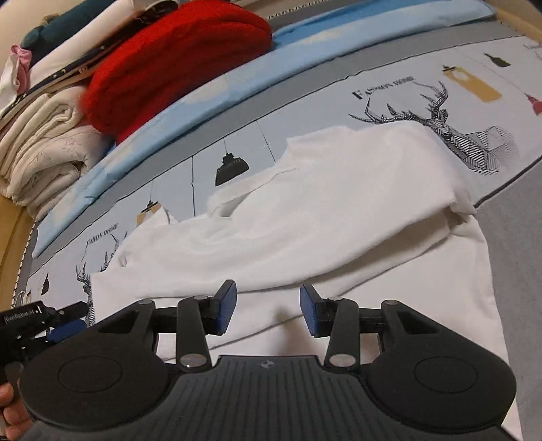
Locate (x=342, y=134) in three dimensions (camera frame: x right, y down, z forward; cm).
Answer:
(9.0, -11.3, 28.5)

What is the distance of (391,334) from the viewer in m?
0.068

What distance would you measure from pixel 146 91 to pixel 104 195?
0.304 meters

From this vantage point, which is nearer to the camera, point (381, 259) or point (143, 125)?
point (381, 259)

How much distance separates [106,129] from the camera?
0.608m

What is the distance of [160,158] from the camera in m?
0.501

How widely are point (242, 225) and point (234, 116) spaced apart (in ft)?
0.874

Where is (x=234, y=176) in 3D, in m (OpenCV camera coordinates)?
(-0.049, -0.074, 0.362)

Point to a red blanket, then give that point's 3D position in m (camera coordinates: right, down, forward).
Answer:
[176, 64], at (-0.241, -0.424, 0.530)

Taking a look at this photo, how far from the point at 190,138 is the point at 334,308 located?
0.490 metres

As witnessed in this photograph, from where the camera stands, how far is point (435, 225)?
0.187 m

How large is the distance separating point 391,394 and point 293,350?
0.175 meters

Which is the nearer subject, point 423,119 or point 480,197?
point 480,197

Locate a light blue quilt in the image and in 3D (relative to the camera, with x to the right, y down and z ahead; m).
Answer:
(203, 112), at (-0.141, -0.249, 0.495)

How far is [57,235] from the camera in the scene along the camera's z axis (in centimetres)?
58.6

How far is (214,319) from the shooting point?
0.313 feet

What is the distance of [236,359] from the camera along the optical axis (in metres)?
0.058

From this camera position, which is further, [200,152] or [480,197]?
[200,152]

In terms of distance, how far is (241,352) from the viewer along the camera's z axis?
0.713 feet
